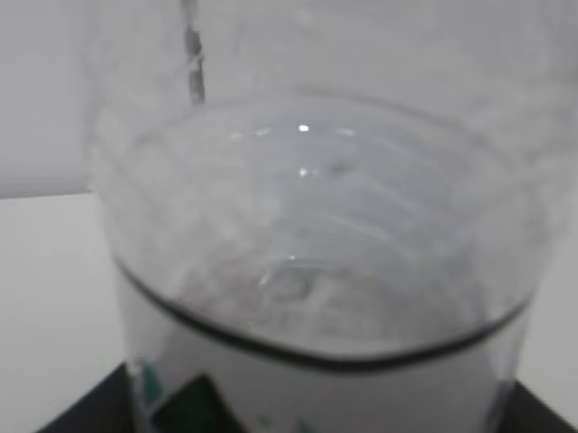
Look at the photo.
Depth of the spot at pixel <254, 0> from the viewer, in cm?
Maybe 30.6 centimetres.
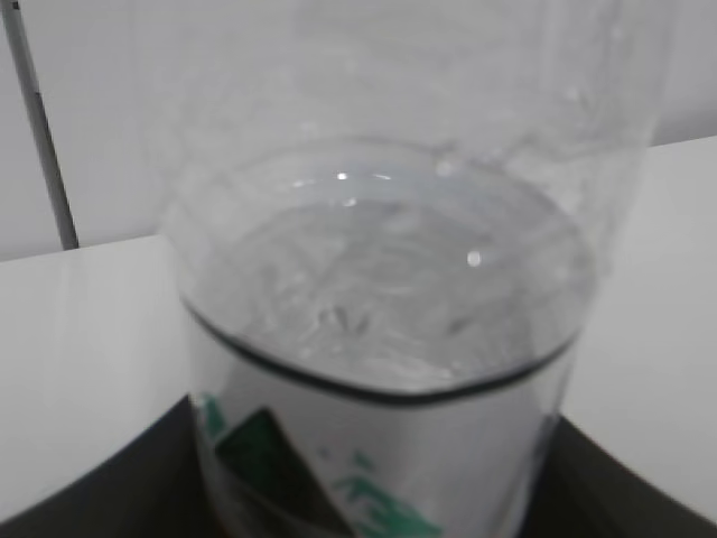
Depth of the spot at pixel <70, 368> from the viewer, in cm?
Maybe 22.3 centimetres.
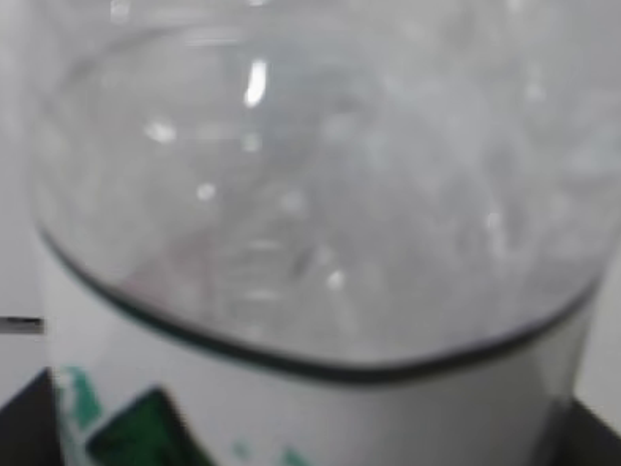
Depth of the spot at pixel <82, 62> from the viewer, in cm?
Maybe 30.8 centimetres.
